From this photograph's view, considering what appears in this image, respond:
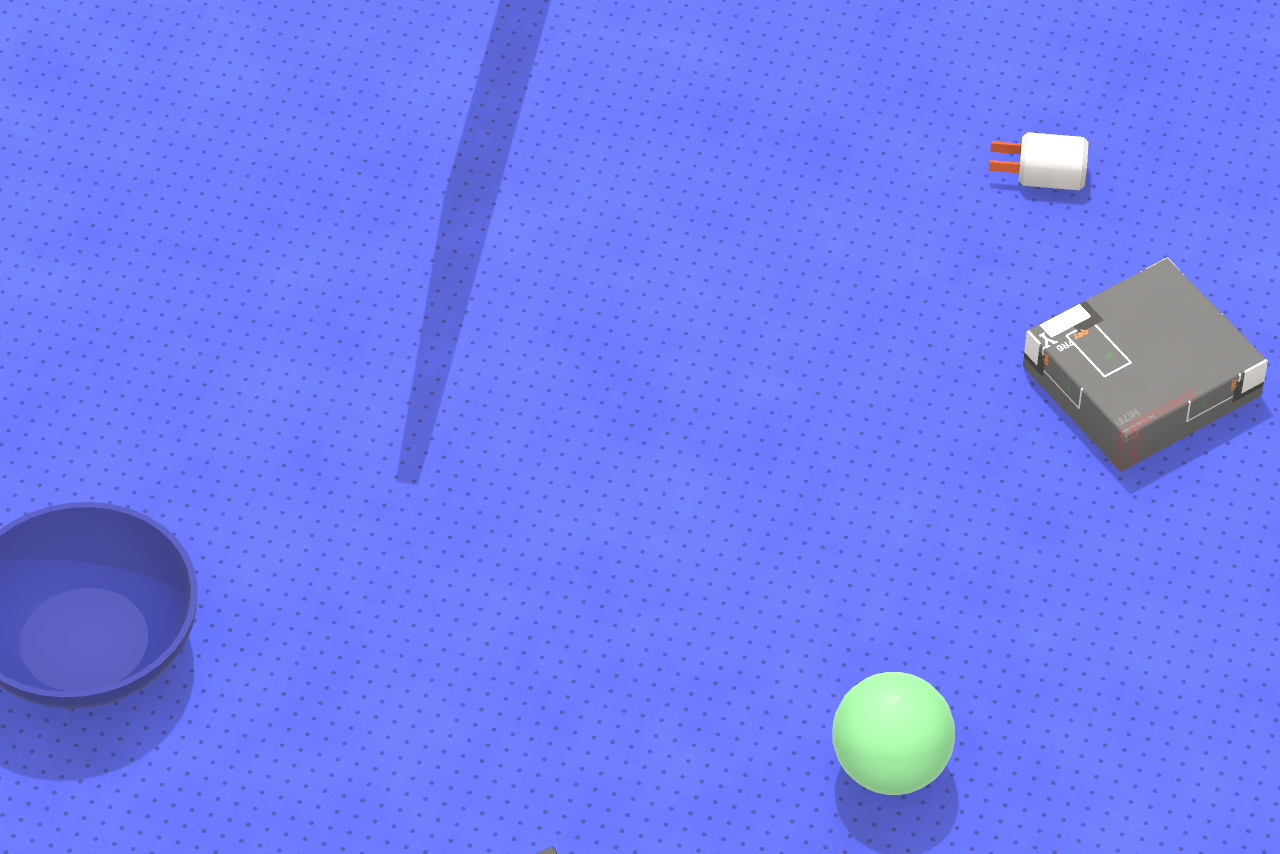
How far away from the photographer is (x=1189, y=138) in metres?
2.084

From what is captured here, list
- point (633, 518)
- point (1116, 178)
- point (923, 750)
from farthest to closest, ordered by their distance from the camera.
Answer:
point (1116, 178) → point (633, 518) → point (923, 750)

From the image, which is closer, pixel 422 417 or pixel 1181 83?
pixel 422 417

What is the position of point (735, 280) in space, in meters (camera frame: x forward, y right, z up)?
(2.026, 0.046, 0.071)

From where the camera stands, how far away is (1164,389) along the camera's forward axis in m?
1.948

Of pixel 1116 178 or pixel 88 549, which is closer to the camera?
pixel 88 549

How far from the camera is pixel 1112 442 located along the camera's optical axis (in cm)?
194.5

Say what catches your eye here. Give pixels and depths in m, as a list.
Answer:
- charger [1045, 160]: 2.047 m
- ball [893, 733]: 1.801 m

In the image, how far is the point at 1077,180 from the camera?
2.051 m

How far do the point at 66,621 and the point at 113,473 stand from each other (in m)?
0.089

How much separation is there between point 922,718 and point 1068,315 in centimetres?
26.0

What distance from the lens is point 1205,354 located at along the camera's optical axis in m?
1.961

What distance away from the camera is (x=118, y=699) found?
6.050 ft

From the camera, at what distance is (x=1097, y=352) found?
6.436ft

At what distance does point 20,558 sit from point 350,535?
5.96 inches

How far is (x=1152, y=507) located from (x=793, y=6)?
0.361 metres

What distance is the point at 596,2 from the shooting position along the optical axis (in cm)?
214.3

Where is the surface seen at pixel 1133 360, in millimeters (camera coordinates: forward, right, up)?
(1959, 232, 31)
